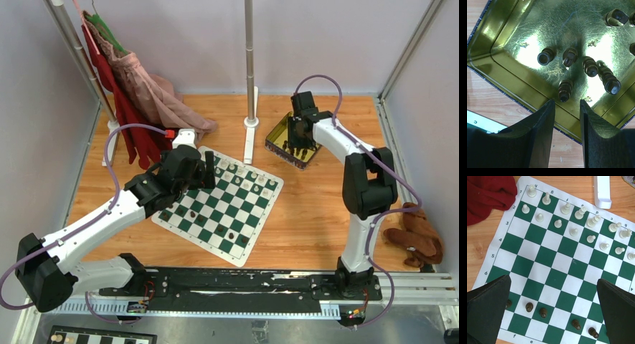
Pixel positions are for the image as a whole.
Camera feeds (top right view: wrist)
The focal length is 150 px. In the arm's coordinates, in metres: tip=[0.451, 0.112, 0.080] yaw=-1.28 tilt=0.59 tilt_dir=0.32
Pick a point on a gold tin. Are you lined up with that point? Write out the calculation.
Gold tin: pixel (496, 42)
Going straight down, the gripper lands at: (567, 97)
Gap right in the picture ≈ -0.087 m
Gap up in the picture ≈ 0.057 m
Picture right, in the arm's axes = (cos(yaw), sin(yaw)) = (cos(-1.28), sin(-1.28)) = (0.287, -0.958)
Picture up, in the arm's axes = (-sin(yaw), cos(yaw)) = (0.958, 0.287)
Move = gap right * picture right + gap up * picture up = -0.087 * (0.287, -0.958) + 0.057 * (0.958, 0.287) = (0.030, 0.100) m
Target = tip + move = (0.451, 0.112) + (0.030, 0.100) = (0.481, 0.212) m
Distance to move = sqrt(0.030^2 + 0.100^2) = 0.104 m
Lined up (within 0.02 m)? 0.104 >= 0.02, so no
